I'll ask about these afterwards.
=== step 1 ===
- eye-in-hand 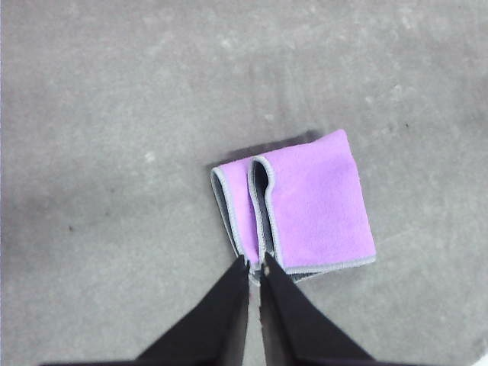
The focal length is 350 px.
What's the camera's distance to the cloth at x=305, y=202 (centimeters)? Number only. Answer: 33.5
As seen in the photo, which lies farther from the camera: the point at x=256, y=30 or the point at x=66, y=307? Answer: point at x=256, y=30
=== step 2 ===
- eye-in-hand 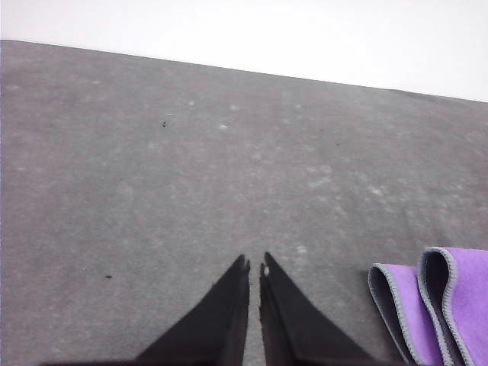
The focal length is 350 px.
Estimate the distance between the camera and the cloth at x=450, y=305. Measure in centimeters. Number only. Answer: 24.2
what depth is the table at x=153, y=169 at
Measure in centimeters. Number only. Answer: 36.9
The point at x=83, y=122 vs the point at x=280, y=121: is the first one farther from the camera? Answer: No
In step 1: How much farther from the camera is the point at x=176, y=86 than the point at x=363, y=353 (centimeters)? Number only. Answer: 26.6
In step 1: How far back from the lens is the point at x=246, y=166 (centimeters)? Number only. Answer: 31.5
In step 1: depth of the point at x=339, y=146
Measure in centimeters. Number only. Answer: 34.2
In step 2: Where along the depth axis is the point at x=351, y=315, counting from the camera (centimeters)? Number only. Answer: 25.1
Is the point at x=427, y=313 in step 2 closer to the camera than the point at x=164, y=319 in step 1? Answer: Yes
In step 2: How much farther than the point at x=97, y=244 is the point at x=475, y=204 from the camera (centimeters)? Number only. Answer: 14.1
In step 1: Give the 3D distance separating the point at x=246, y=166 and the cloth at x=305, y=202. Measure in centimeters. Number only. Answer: 7.0
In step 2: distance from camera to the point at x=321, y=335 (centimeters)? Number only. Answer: 7.7
